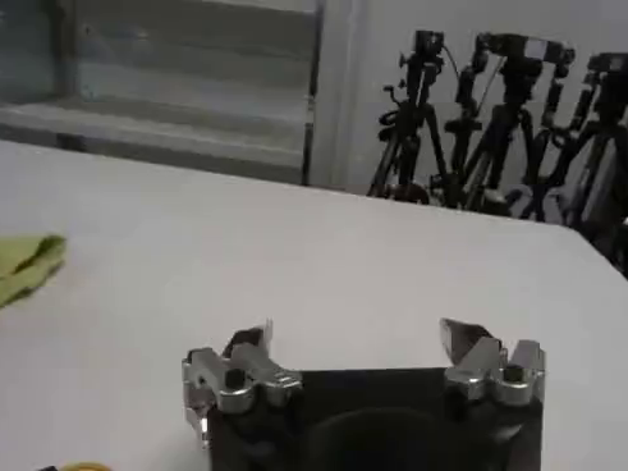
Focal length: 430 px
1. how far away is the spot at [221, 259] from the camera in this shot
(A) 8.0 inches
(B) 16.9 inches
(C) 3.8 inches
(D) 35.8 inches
B
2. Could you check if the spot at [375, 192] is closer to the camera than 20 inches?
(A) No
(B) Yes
A
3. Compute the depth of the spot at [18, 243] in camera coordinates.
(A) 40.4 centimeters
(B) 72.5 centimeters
A
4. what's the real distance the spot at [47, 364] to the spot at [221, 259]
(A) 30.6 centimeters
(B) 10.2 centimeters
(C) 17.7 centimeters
C
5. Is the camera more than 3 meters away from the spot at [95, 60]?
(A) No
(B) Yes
A
